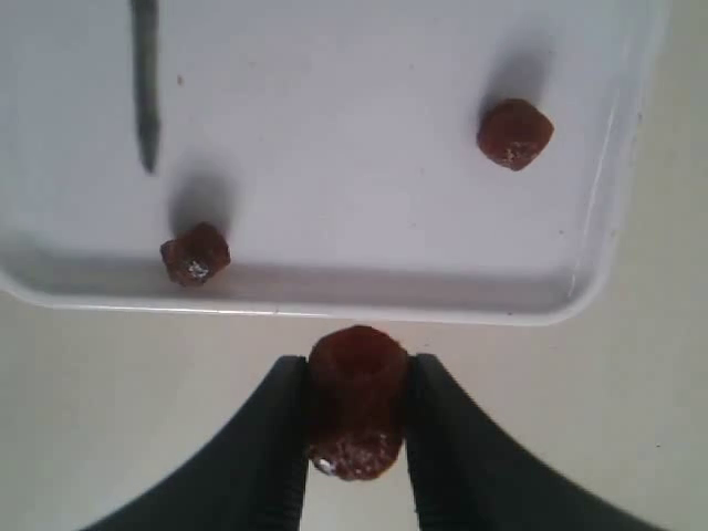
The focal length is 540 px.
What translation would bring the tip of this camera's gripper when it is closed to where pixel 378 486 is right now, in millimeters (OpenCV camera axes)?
(12, 88, 155)

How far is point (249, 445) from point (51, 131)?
171mm

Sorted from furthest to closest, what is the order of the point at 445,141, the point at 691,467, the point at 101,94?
1. the point at 691,467
2. the point at 445,141
3. the point at 101,94

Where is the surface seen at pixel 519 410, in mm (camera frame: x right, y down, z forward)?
(83, 83, 272)

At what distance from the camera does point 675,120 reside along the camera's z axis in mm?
236

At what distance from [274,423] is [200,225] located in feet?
0.454

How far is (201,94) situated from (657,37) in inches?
7.19

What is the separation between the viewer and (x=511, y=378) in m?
0.265

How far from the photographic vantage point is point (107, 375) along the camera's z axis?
237 millimetres

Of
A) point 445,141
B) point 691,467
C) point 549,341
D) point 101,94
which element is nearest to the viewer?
point 101,94

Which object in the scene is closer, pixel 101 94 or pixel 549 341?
pixel 101 94

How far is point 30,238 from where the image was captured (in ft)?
0.702

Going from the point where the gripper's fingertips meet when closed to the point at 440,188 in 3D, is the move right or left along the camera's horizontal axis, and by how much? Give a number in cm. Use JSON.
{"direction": "right", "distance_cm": 3.6}

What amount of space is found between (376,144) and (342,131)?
0.049ft

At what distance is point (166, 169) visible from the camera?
0.213 metres

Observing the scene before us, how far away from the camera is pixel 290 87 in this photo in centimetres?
21.0

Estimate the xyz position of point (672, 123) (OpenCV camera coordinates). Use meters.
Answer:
(0.137, -0.052, 0.236)

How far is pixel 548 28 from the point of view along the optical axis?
0.216 m

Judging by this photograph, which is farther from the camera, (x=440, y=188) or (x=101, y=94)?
(x=440, y=188)

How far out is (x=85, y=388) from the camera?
23.8 centimetres

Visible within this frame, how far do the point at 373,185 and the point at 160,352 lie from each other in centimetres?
11.7

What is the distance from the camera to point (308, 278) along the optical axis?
0.769 feet

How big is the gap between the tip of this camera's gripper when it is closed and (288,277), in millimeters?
118

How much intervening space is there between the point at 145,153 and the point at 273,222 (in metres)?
0.056

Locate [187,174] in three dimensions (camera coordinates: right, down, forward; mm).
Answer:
(-65, -27, 215)

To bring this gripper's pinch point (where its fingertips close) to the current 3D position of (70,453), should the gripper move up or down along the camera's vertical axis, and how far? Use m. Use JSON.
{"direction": "down", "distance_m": 0.060}

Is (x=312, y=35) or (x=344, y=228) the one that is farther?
(x=344, y=228)
